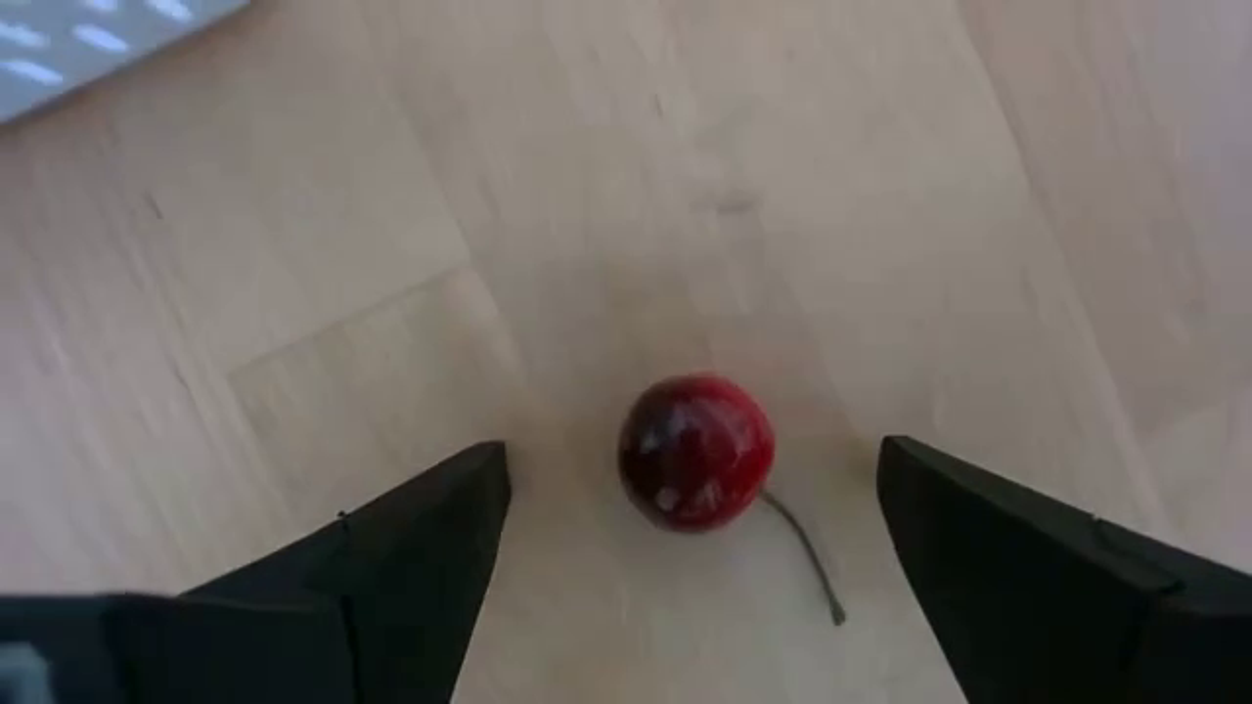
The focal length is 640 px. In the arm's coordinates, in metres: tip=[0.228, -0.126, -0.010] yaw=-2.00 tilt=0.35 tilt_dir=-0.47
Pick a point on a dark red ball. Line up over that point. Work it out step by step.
Dark red ball: pixel (697, 437)
Going straight down, the gripper lands at: (690, 462)
Error right in the image ~ -0.001 m
Error up in the image ~ 0.007 m
Image right, in the arm's axes = (cos(yaw), sin(yaw)) = (cos(-2.00), sin(-2.00)) = (-0.416, -0.909)
Image up, in the arm's axes = (-sin(yaw), cos(yaw)) = (0.909, -0.416)
Move = error right * image right + error up * image up = -0.001 * (-0.416, -0.909) + 0.007 * (0.909, -0.416) = (0.007, -0.002) m
Goal = tip + move = (0.228, -0.126) + (0.007, -0.002) = (0.235, -0.128) m
Distance to move = sqrt(0.007**2 + (-0.002)**2) = 0.007 m
Already lined up (within 0.02 m)? 0.007 < 0.02, so yes
